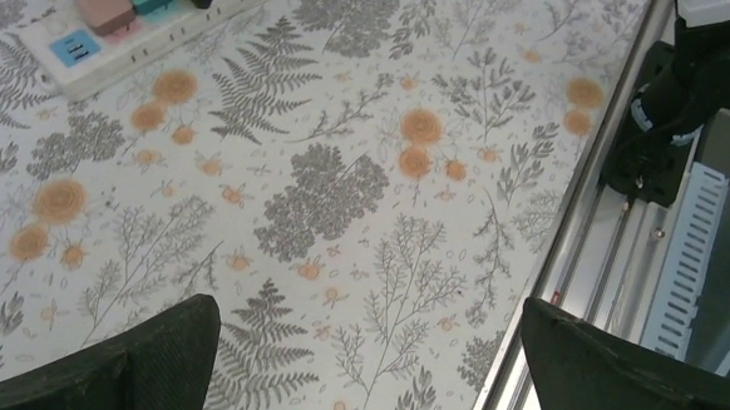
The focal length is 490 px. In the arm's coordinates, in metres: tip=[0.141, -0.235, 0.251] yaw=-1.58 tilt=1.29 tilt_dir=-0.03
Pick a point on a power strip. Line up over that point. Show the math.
Power strip: at (83, 62)
Going straight down, the gripper lands at: (347, 399)
Error right in the image ≈ -0.245 m
Error up in the image ≈ 0.283 m
Image right, in the arm's axes = (cos(yaw), sin(yaw)) = (cos(-1.58), sin(-1.58)) = (-0.009, -1.000)
Image up, in the arm's axes = (-sin(yaw), cos(yaw)) = (1.000, -0.009)
Move = error right × image right + error up × image up = -0.245 × (-0.009, -1.000) + 0.283 × (1.000, -0.009) = (0.285, 0.242) m
New position = tip + move = (0.141, -0.235) + (0.285, 0.242) = (0.426, 0.007) m
Length of the move = √(0.285² + 0.242²) = 0.374 m
Lined up before moving (within 0.02 m)? 0.374 ≥ 0.02, so no
